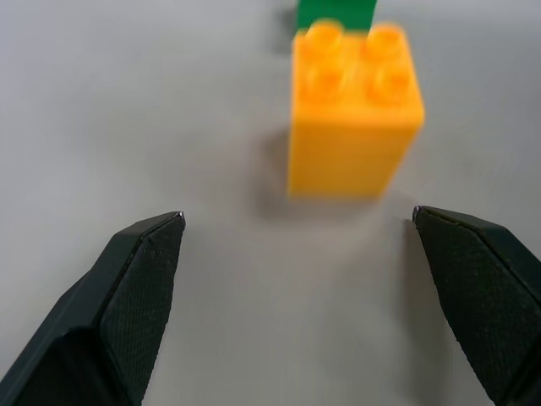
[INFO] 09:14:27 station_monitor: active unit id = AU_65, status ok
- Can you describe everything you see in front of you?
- A yellow-orange toy brick with round studs on top sits on a plain light grey surface, with part of something green just behind it at the top edge. My two dark gripper fingers reach in from the lower left and lower right, with nothing held between them.
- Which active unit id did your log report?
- The log reported the active unit id as AU_65.
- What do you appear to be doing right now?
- I seem to be lining up my open gripper to pick up a toy block.
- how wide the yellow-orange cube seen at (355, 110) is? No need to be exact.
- The yellow-orange cube seen at (355, 110): about 3 cm.
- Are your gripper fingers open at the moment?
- Yes, they're apart.
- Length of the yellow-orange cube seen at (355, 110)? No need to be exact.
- About 5 cm.
